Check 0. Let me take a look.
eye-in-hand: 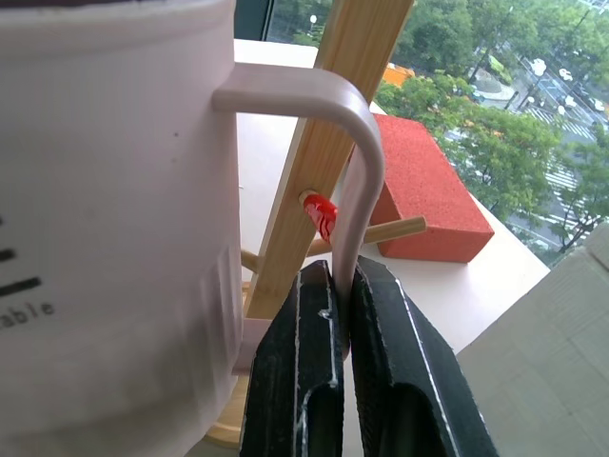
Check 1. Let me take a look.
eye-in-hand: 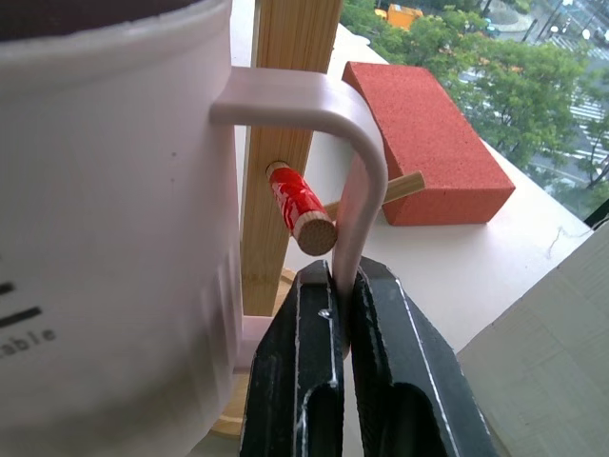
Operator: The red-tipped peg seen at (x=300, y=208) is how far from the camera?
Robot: 83 mm.
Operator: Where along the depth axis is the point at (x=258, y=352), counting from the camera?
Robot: 66 mm.
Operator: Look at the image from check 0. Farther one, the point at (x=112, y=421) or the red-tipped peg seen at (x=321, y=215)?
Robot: The red-tipped peg seen at (x=321, y=215).
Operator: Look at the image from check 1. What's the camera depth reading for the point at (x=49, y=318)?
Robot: 59 mm.
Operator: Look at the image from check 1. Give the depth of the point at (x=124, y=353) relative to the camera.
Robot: 70 mm.
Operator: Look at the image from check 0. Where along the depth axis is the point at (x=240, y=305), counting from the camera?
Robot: 103 mm.
